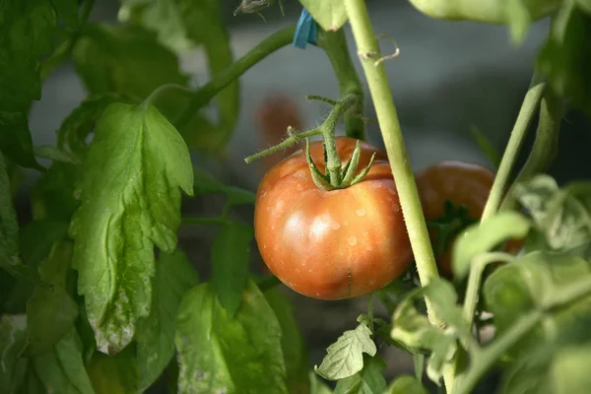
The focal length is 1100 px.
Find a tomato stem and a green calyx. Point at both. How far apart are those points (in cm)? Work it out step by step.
Tomato stem: pixel (514, 146), depth ≈ 48.7 cm
Green calyx: pixel (340, 174), depth ≈ 51.8 cm
Difference across the image ≈ 7.7 cm
Depth difference = 51.8 - 48.7 = 3.1 cm
Straight-line distance = √(difference across the image² + depth difference²) = √(7.7² + 3.1²) = 8.3 cm
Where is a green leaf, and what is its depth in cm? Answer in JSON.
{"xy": [127, 216], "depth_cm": 52.6}
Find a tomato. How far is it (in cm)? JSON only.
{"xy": [331, 226], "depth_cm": 50.4}
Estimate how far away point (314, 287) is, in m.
0.517
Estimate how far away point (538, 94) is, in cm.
48.9
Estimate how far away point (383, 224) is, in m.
0.506
